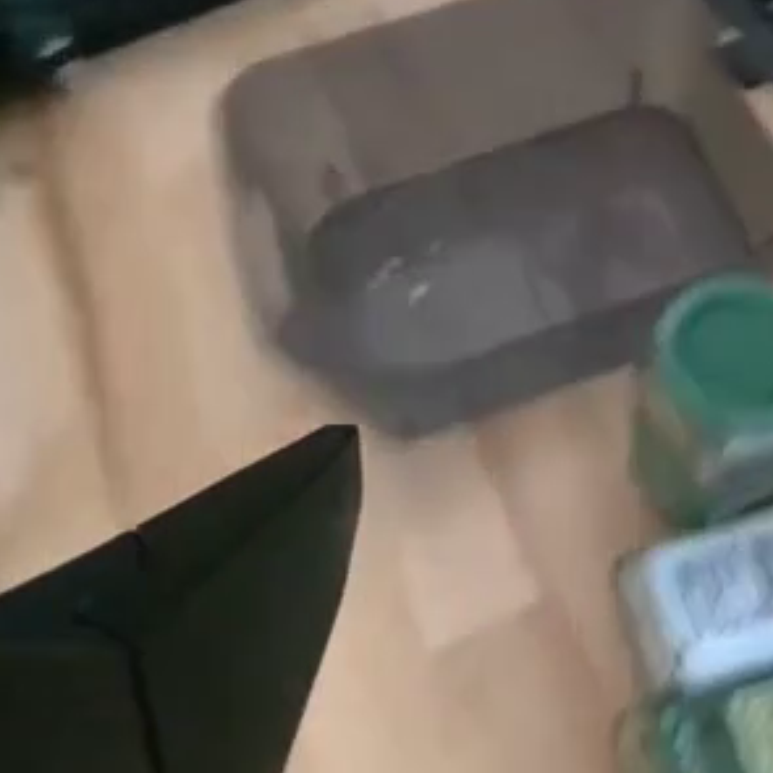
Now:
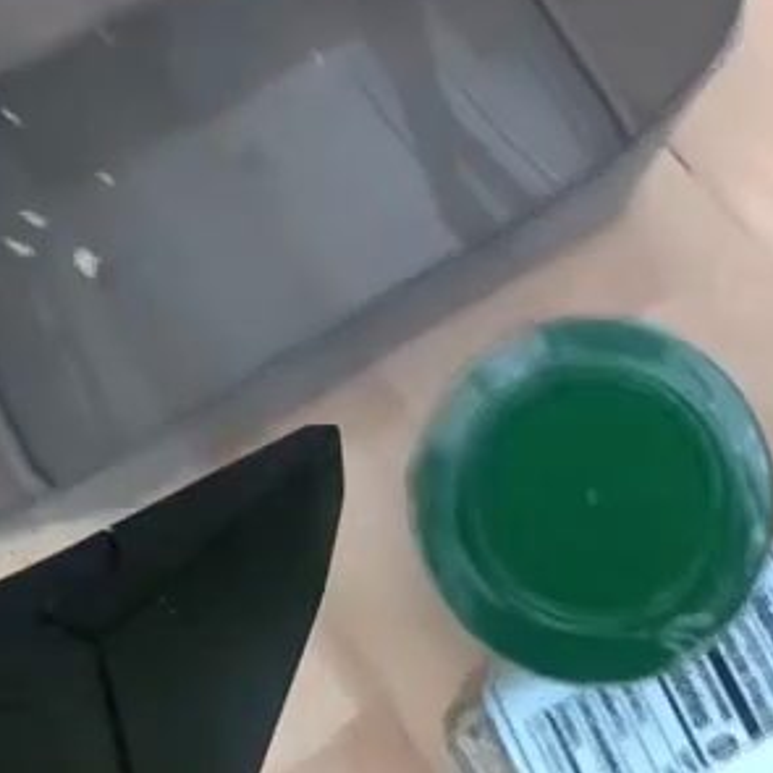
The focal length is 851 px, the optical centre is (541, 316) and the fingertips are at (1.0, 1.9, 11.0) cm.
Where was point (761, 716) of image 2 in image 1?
out of view
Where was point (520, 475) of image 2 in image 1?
[703, 336]
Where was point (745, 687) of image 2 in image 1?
out of view
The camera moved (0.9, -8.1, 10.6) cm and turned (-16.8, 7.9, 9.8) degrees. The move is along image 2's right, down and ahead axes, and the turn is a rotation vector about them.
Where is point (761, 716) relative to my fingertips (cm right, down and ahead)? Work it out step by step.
Match in image 1: out of view, so can't triangulate
Estimated depth: about 15.5 cm
Right of the camera = (x - centre x) * depth / focal length = (761 - 541) * 15.5 / 851 = 4.0 cm
Down from the camera = (y - centre y) * depth / focal length = (716 - 316) * 15.5 / 851 = 7.3 cm
From the fingertips = (right, down, depth) - fingertips = (4.0, 7.3, 15.5) - (1.0, 1.9, 11.0) = (3.0, 5.4, 4.5) cm
Is that point where the fingertips would close? no
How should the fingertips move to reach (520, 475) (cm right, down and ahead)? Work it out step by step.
Match in image 1: (703, 336)
Lens distortion: small
Without the rotation = (703, 336) rotated by (16.8, -7.9, -9.8) degrees = (567, 64)
Disparity in y = 64 - 475 = -411 px
Pixels from centre = 64 - 316 = -252 px
Depth = (focal length * move down - pixels from centre * move ahead) / disparity = (851 * (-8.1) - (-252) * 10.6) / (-411) = (-6893.1 - (-2671.2)) / (-411) = -4221.9 / (-411) = 10.3 cm
Right of the camera = (x - centre x) * depth / focal length = (520 - 541) * 10.3 / 851 = -0.3 cm
Down from the camera = (y - centre y) * depth / focal length = (475 - 316) * 10.3 / 851 = 1.9 cm
From the fingertips = (right, down, depth) - fingertips = (-0.3, 1.9, 10.3) - (1.0, 1.9, 11.0) = (-1.3, 0.0, -0.7) cm
Is that point where the fingertips would close? yes
